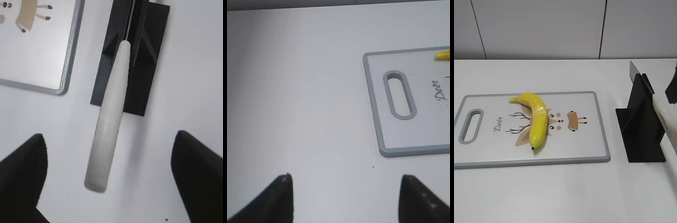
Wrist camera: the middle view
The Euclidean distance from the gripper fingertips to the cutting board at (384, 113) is 0.324 m.
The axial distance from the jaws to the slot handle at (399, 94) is 0.348 m.
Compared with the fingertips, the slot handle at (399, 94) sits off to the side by 0.094 m right.
